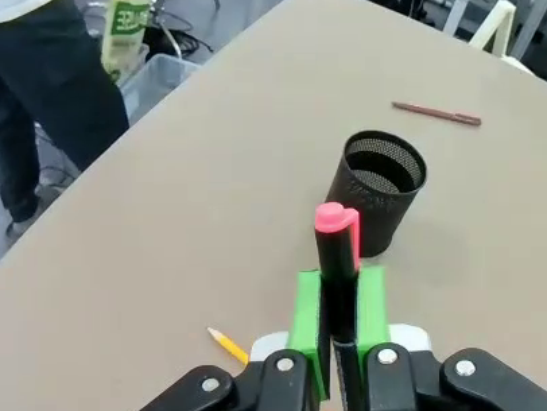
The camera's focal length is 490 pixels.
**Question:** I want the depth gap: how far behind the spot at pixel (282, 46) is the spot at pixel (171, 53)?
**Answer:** 137.3 centimeters.

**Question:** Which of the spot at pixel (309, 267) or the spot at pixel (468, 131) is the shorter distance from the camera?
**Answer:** The spot at pixel (309, 267).

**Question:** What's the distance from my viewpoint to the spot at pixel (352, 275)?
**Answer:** 14.4 centimeters.

